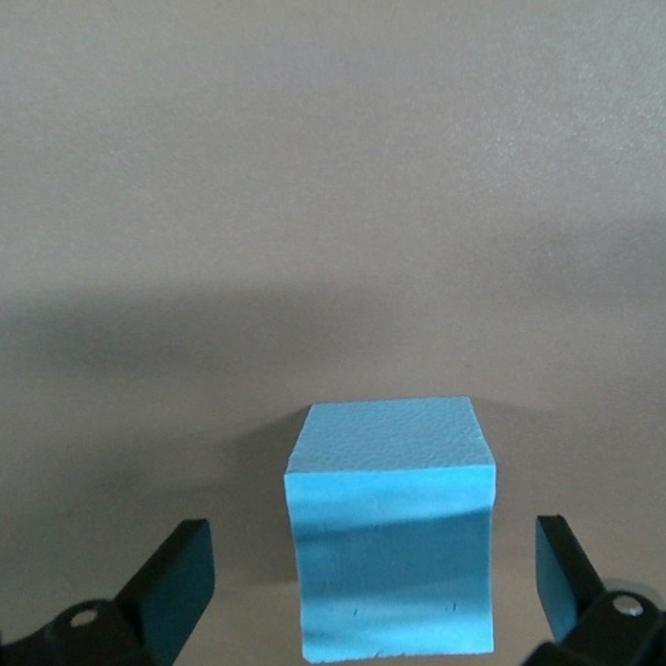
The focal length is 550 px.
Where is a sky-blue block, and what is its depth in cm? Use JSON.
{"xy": [389, 480], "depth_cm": 14.6}
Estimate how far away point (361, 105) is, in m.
0.187
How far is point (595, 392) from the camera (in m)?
0.209
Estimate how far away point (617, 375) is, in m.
0.208
